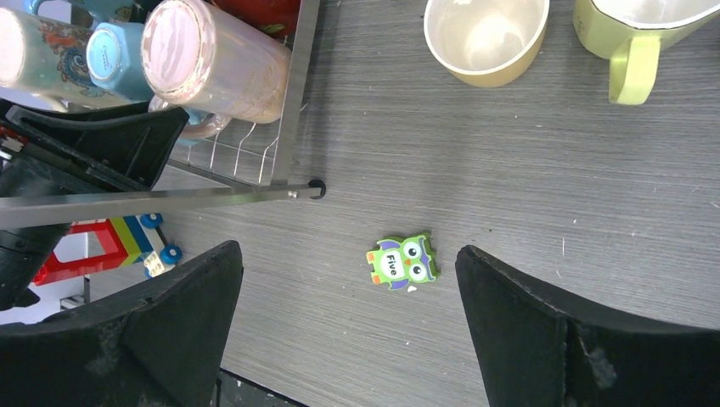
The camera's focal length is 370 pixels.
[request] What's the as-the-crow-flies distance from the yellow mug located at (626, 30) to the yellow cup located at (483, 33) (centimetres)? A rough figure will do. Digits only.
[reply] 14
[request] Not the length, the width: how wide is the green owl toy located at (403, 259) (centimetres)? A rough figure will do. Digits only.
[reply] 7
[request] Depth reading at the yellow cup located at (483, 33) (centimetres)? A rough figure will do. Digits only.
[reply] 34
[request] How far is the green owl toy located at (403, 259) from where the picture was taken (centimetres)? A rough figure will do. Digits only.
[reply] 38
